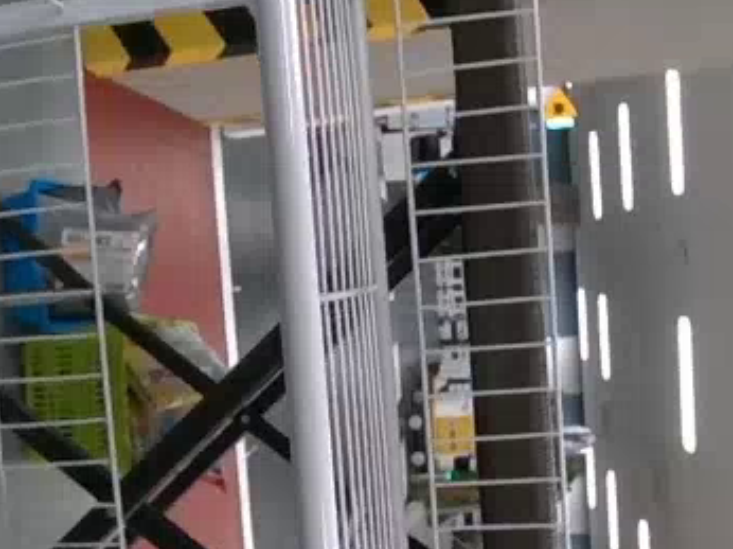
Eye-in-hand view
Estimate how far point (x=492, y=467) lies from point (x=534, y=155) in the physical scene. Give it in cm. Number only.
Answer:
18.2
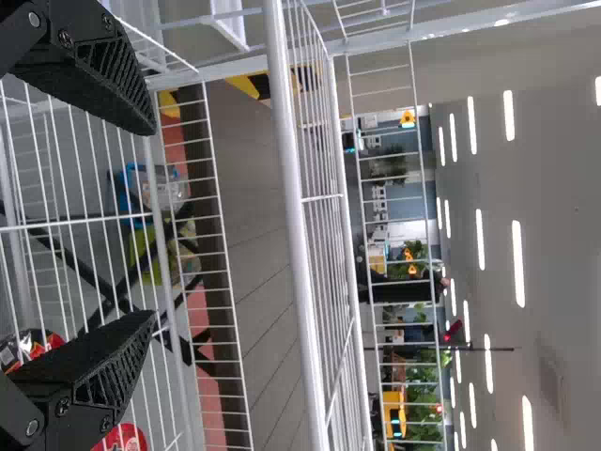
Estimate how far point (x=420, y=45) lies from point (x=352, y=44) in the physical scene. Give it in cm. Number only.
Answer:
108.1
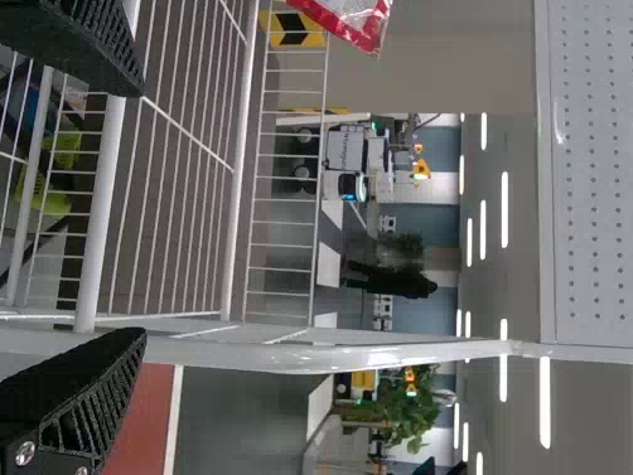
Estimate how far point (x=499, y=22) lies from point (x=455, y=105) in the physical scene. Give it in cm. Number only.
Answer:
66.7
